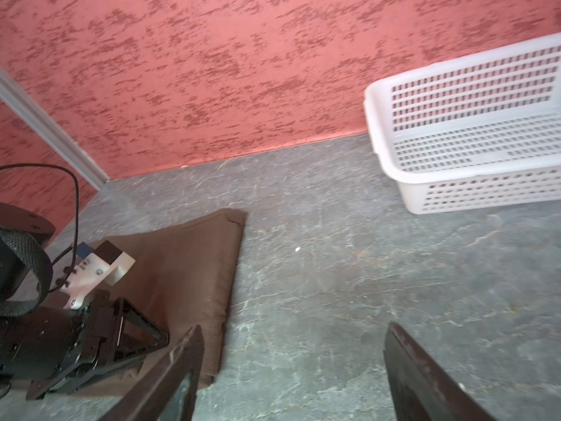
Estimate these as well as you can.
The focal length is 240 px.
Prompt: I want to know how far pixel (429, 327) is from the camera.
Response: 9.9 in.

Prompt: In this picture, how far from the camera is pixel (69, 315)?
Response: 9.9 in.

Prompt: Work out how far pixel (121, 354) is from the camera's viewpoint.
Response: 10.8 in.

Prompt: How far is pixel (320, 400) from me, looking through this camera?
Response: 9.7 in.

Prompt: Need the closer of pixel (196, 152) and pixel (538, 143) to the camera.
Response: Pixel (538, 143).

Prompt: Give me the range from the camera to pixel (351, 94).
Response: 19.3 in.

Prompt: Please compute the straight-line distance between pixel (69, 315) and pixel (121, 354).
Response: 2.6 in.

